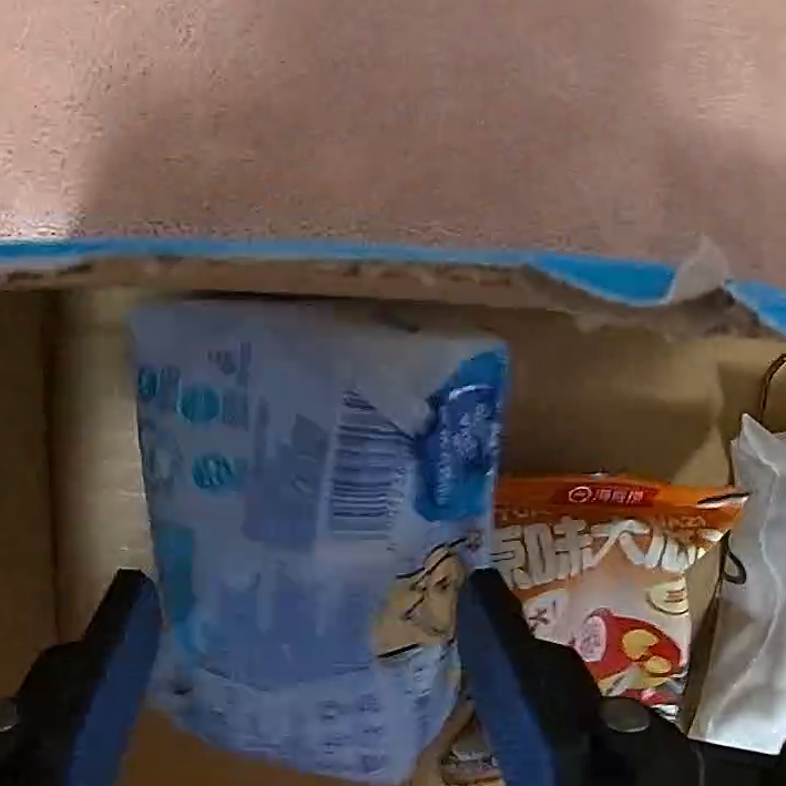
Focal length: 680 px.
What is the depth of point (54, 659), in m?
0.090
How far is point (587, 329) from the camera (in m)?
0.162
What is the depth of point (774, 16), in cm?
15.0
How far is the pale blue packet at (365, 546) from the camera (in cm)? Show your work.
Physical size ≈ 6.7 cm
Opposite edges: (148, 522), (489, 560)
Size in pixels = √((489 − 148)² + (560 − 522)²) = 343 px
Distance from the camera = focal length × physical size / size in pixels = 680 × 6.7 / 343 = 13.3 cm
